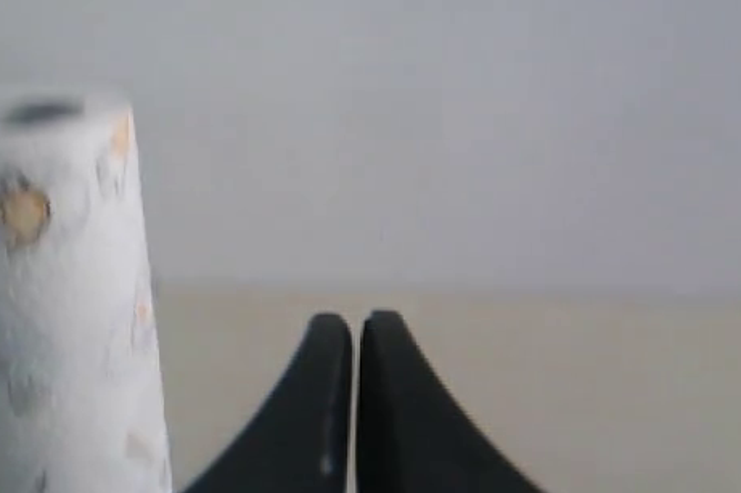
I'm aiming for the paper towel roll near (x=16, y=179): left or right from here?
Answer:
left
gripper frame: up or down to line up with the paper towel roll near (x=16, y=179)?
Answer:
down
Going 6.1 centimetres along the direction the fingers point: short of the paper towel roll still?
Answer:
yes
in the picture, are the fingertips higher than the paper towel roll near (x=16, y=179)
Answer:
no
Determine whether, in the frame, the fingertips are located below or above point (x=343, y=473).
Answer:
above
